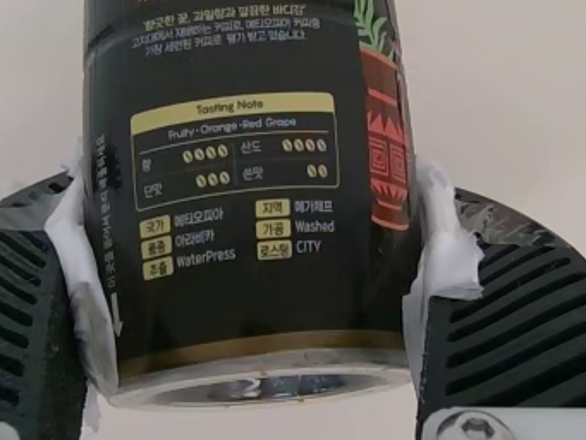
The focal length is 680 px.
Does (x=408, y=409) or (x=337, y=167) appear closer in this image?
(x=337, y=167)

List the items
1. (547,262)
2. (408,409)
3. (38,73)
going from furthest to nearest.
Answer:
(38,73) → (408,409) → (547,262)

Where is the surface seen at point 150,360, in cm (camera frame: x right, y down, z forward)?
(-2.0, 2.0, 9.7)

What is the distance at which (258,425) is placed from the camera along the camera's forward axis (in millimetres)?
224

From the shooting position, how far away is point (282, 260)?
9.6cm

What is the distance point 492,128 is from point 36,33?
0.633ft

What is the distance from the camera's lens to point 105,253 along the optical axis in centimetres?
10.3

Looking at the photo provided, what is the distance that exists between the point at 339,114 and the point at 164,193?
0.029 metres

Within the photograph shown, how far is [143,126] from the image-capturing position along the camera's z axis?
102 millimetres

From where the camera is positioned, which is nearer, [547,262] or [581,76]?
[547,262]

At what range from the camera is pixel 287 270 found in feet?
0.315

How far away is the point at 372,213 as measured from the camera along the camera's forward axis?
10.1cm

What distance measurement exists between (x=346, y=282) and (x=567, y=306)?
30 mm

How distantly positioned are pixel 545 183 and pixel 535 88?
3.5 centimetres

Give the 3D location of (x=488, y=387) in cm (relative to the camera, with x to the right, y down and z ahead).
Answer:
(2.2, 1.9, 7.6)

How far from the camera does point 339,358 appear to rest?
3.77 inches

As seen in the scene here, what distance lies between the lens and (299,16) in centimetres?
10.3

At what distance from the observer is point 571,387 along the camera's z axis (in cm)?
7.5

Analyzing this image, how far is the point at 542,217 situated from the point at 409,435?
0.271ft

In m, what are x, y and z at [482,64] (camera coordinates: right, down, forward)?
(0.068, -0.056, 0.239)

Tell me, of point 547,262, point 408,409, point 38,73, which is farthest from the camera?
point 38,73

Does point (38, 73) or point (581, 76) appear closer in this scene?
point (581, 76)
